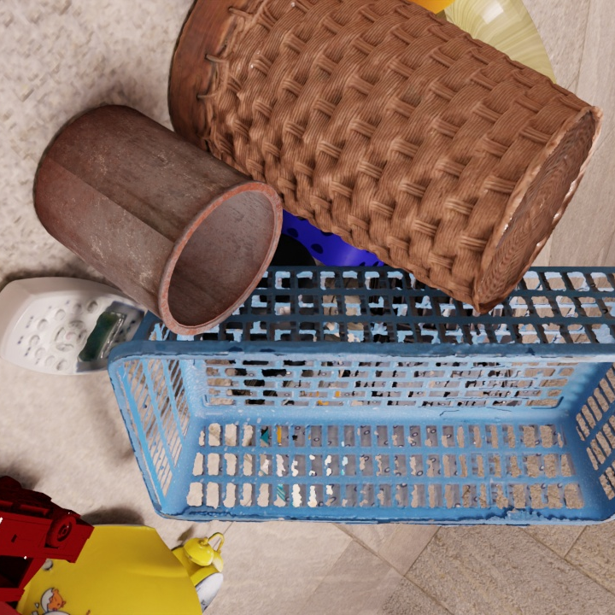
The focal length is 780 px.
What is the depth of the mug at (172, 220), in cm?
43.7
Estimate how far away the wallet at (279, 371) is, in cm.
77.6
